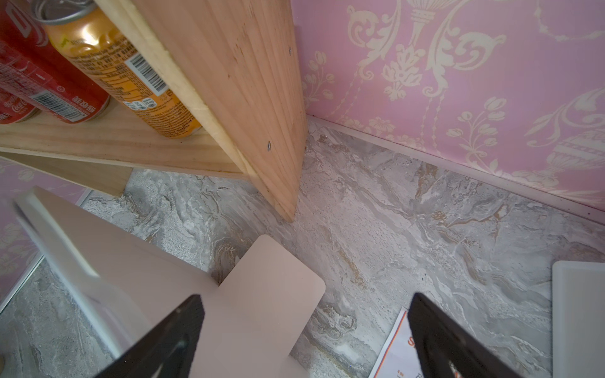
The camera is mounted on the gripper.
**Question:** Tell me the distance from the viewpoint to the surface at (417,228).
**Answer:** 38.1 centimetres

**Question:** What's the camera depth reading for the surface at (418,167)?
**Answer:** 41.8 centimetres

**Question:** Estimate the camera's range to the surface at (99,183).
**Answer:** 42.0 centimetres

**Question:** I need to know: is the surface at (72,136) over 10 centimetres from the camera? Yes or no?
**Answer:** yes

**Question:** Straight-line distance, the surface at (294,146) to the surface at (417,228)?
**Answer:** 25.8 centimetres

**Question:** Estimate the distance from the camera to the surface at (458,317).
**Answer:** 33.1 centimetres

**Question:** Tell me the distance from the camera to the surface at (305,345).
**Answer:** 33.9 centimetres

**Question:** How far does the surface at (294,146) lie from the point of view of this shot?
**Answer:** 34.7 centimetres

